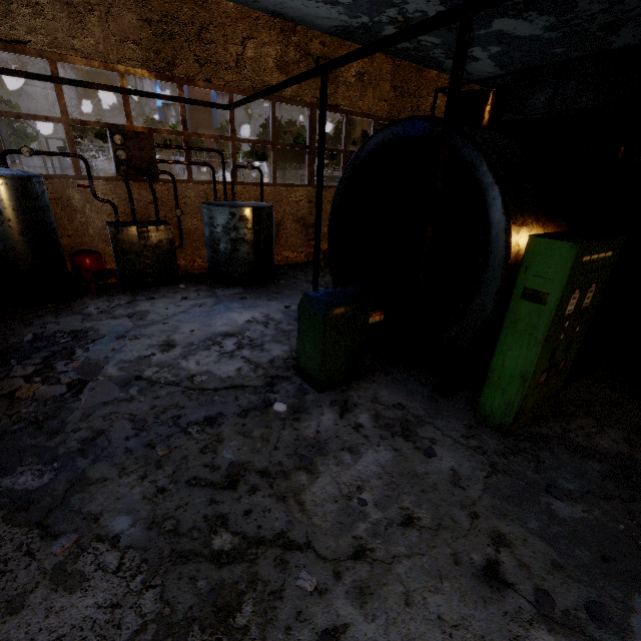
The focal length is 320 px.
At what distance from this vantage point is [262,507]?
10.1ft

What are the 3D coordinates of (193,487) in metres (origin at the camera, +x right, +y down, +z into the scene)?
(-1.28, 1.68, 3.23)

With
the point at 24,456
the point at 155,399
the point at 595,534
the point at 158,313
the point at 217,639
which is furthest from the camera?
the point at 158,313

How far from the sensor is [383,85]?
11.3 metres

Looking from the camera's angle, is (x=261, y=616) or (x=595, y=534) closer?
(x=261, y=616)

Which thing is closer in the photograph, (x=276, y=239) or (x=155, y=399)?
(x=155, y=399)

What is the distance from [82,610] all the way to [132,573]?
33cm

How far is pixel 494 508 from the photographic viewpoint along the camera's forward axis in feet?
10.4

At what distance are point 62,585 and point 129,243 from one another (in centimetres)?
734

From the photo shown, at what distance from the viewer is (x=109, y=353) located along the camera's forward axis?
5504mm

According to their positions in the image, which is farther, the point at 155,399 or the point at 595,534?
the point at 155,399

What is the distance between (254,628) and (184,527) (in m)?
1.02

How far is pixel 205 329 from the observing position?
653cm

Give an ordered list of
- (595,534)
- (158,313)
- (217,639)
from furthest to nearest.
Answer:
1. (158,313)
2. (595,534)
3. (217,639)

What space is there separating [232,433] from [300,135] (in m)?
39.7

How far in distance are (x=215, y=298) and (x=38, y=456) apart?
5069 mm

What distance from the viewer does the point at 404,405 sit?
455 cm

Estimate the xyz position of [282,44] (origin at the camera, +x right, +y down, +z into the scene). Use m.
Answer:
(-1.07, -7.88, 9.15)

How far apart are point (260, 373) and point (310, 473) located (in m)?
2.07

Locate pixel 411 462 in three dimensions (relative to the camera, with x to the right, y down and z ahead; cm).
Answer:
(103, 162, 365)

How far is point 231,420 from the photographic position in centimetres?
414

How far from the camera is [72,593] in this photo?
7.82ft

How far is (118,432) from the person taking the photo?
3.86 meters
